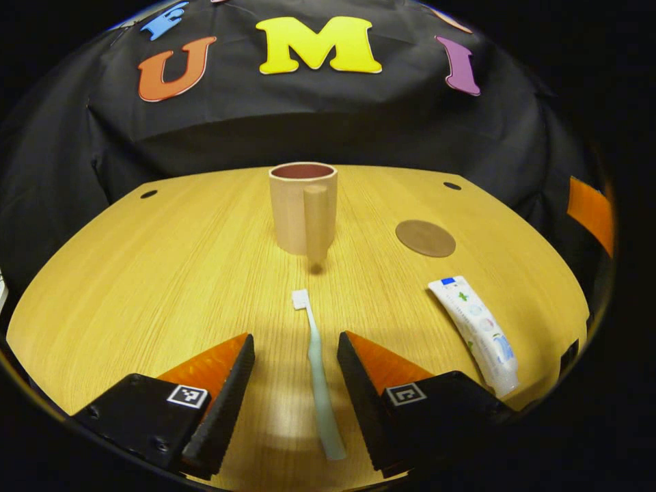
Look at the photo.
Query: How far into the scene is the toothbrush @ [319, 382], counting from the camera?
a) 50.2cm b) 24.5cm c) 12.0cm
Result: c
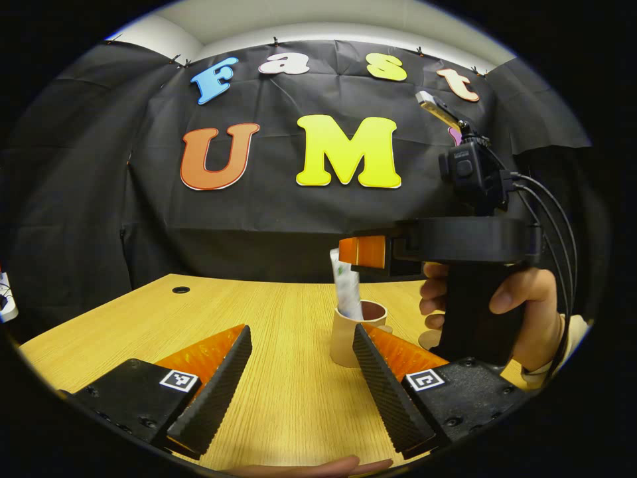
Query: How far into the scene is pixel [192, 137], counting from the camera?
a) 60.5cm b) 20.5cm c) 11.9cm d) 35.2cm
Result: a
